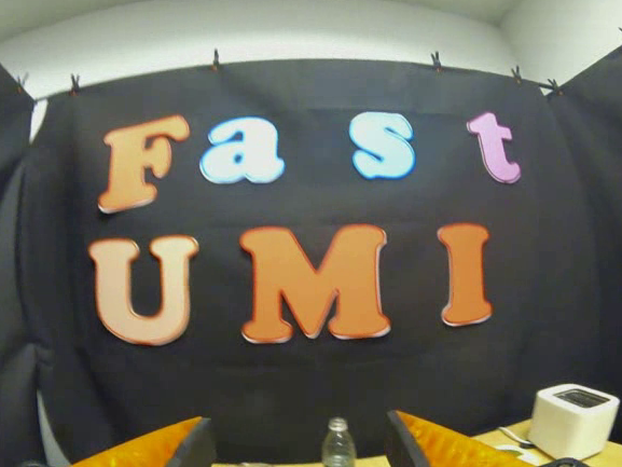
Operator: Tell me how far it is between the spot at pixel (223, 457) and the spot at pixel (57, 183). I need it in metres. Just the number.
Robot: 1.041
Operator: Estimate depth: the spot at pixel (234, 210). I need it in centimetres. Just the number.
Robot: 88.4
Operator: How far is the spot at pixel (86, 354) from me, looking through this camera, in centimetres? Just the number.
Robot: 76.6
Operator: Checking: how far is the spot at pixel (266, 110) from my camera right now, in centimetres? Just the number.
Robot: 96.5
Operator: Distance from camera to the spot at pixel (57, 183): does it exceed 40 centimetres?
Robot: yep
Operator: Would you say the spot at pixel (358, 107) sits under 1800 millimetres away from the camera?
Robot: yep
